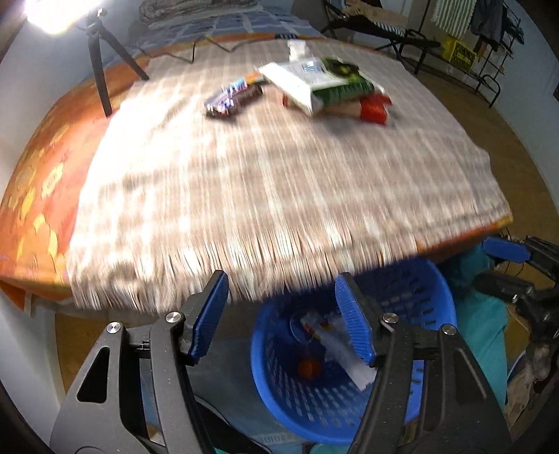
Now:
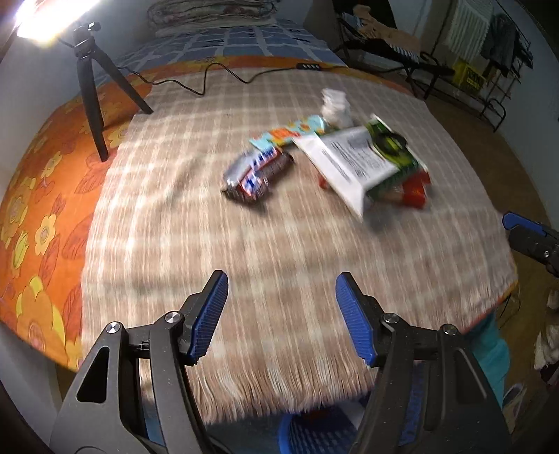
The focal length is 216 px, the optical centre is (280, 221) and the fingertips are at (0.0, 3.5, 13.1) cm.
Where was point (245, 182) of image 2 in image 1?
[220, 103]
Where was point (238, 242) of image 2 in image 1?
[211, 142]
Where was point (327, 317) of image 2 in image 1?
[288, 194]
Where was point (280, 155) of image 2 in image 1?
[250, 87]
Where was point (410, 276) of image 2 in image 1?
[375, 171]
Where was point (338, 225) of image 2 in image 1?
[298, 128]
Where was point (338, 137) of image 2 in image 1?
[293, 64]
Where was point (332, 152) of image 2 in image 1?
[286, 71]
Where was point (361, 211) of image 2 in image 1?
[310, 105]
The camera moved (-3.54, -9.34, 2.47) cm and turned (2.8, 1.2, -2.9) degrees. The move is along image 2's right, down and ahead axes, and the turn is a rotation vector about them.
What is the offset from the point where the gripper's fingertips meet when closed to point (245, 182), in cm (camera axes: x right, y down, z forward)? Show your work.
Same point in image 1: (220, 103)
Lens distortion: too large to triangulate
Estimated depth ≈ 20.3 cm
Right of the camera = (x - centre x) · depth / focal length = (245 - 280) · 20.3 / 216 = -3.3 cm
Down from the camera = (y - centre y) · depth / focal length = (182 - 221) · 20.3 / 216 = -3.7 cm
Offset = (right, down, depth) - fingertips = (-3.3, -3.7, 20.3) - (0.0, 3.5, 13.1) = (-3.3, -7.2, 7.2) cm
Between the fingers? no
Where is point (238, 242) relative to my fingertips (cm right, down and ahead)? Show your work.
Same point in image 1: (211, 142)
Lens distortion: too large to triangulate
Estimated depth ≈ 18.2 cm
Right of the camera = (x - centre x) · depth / focal length = (238 - 280) · 18.2 / 216 = -3.5 cm
Down from the camera = (y - centre y) · depth / focal length = (242 - 221) · 18.2 / 216 = 1.8 cm
Offset = (right, down, depth) - fingertips = (-3.5, 1.8, 18.2) - (0.0, 3.5, 13.1) = (-3.5, -1.7, 5.1) cm
Between the fingers? no
